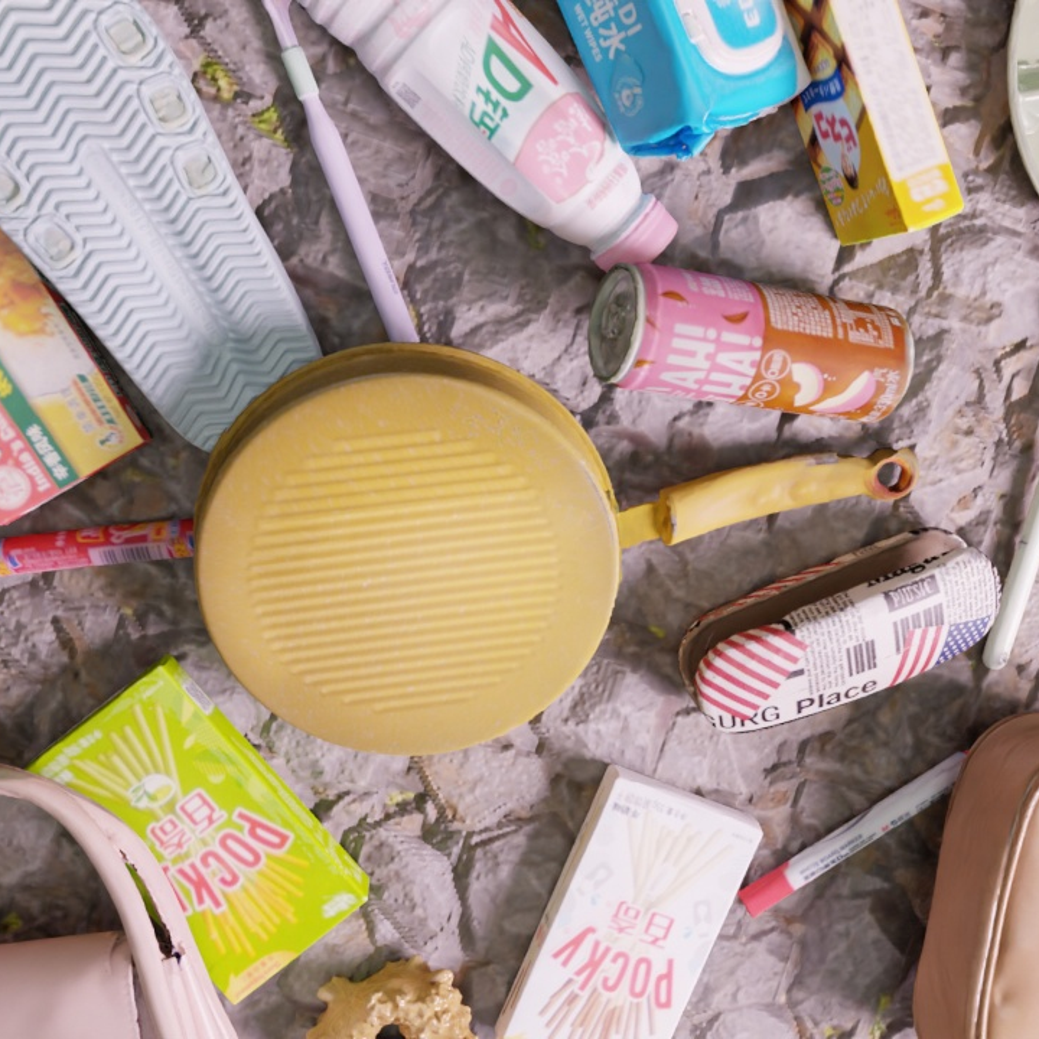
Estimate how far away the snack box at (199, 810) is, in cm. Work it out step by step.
Edge pixels: (97, 709), (304, 951)
Physical size ≈ 15.5 cm
Size in pixels = √((304 − 97)² + (951 − 709)²) = 318 px
Focal length ≈ 1320 px
Depth = focal length × physical size ÷ size in pixels = 1320 × 15.5 ÷ 318 = 64.3 cm
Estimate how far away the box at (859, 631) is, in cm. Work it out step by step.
Edge pixels: (687, 688), (995, 569)
Physical size ≈ 16.3 cm
Size in pixels = √((995 − 687)² + (688 − 569)²) = 330 px
Depth = focal length × physical size ÷ size in pixels = 1320 × 16.3 ÷ 330 = 65.2 cm
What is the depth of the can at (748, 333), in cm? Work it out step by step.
Edge pixels: (588, 318), (911, 372)
Physical size ≈ 15.2 cm
Size in pixels = √((911 − 588)² + (372 − 318)²) = 327 px
Depth = focal length × physical size ÷ size in pixels = 1320 × 15.2 ÷ 327 = 61.4 cm
